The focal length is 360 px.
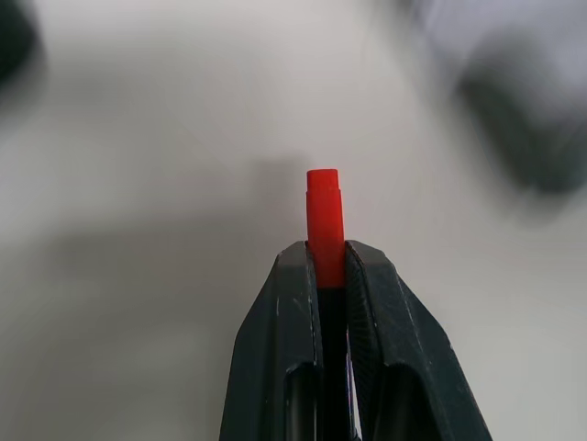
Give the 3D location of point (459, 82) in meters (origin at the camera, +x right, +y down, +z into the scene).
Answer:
(0.069, -0.058, 0.150)

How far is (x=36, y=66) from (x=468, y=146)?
0.542 feet

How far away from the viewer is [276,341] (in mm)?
62

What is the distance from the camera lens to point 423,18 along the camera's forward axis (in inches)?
6.15

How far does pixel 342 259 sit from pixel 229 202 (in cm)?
5.0

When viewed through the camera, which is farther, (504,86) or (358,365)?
(504,86)

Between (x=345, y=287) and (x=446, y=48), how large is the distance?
12.5 centimetres

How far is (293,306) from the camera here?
6.7 centimetres

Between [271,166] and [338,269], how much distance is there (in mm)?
56

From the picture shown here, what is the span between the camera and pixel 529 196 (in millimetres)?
138

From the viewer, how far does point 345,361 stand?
0.080 metres

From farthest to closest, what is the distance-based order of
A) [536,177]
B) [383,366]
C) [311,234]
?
[536,177], [311,234], [383,366]

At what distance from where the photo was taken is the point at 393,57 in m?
0.151

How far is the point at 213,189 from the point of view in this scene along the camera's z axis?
0.410ft

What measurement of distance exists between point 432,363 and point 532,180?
113mm

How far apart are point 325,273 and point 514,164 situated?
10.1 cm

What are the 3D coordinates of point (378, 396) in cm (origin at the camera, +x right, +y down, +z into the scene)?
(1.4, 3.0, 6.1)

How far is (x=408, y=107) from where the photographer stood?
145 mm

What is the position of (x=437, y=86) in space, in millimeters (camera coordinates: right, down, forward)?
(59, -56, 149)

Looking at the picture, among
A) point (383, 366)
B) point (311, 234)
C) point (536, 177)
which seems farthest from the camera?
point (536, 177)

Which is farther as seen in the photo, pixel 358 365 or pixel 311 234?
pixel 311 234

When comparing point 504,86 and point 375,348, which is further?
point 504,86

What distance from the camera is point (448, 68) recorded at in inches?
5.96
